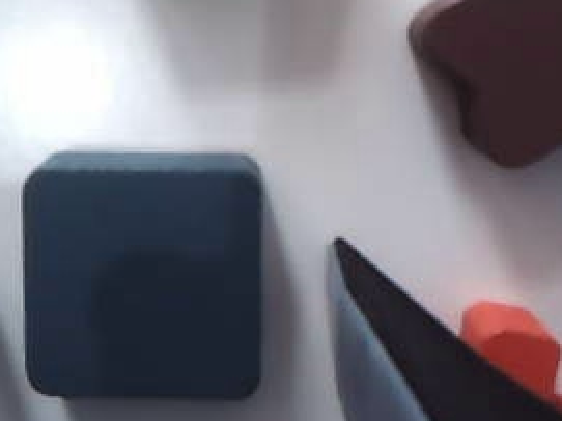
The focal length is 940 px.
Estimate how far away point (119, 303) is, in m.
0.13
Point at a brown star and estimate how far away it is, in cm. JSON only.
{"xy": [548, 40], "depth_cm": 12.2}
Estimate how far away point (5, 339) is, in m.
0.15
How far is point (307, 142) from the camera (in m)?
0.14
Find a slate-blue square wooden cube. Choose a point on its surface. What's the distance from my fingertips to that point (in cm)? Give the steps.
Where the fingertips would meet: pixel (146, 276), depth ≈ 13.7 cm
Slate-blue square wooden cube: pixel (142, 241), depth ≈ 12.7 cm
Ahead = object depth - fingertip depth = 12.7 - 13.7 = -1.0 cm
Right of the fingertips ≈ 0.0 cm
Down from the fingertips ≈ -0.7 cm
Distance = √(ahead² + right² + down²) = √((-1.0)² + 0.0² + (-0.7)²) = 1.2 cm
